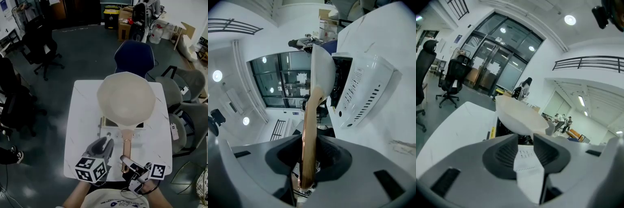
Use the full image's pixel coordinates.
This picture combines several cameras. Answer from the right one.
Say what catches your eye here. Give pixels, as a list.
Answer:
- pan [520,118]

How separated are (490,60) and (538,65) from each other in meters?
2.300

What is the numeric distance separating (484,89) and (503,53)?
1939 mm

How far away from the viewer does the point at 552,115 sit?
4.310 m

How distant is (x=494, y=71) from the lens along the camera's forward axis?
8.545ft

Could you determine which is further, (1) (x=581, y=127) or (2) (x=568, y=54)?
(1) (x=581, y=127)

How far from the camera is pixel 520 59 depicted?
268.5 cm

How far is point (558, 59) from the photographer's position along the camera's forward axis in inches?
108.45

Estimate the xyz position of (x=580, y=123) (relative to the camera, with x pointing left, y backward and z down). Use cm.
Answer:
(-496.1, -353.7, 163.2)

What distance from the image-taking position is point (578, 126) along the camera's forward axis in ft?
11.800

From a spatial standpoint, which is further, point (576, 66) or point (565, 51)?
point (565, 51)

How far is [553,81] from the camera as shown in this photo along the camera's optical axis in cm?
315.6

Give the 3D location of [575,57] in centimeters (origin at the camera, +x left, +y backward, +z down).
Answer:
(-238.6, -167.0, -209.9)

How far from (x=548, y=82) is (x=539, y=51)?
1.742 m

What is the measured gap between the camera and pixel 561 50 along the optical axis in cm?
257.1

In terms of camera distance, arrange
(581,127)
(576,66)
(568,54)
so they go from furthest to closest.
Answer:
(581,127)
(568,54)
(576,66)

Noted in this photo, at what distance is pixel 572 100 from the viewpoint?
3987mm

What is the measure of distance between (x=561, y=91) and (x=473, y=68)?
5.186 m
